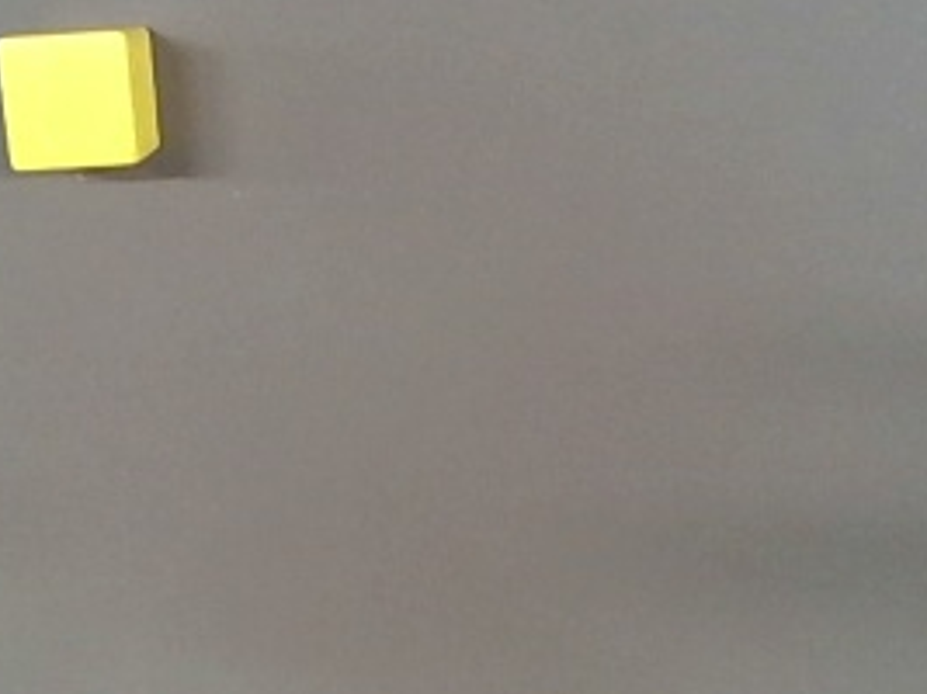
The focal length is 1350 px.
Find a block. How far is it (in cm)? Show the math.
Position in the image: (78, 95)
Opposite edges: (4, 106), (153, 95)
Apparent size = √((153 − 4)² + (106 − 95)²) = 149 px
Actual size ≈ 5.6 cm
Distance = focal length × actual size ÷ apparent size = 1350 × 5.6 ÷ 149 = 50.7 cm
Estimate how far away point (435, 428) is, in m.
0.581
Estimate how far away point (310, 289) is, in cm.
56.6
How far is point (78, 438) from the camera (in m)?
0.591
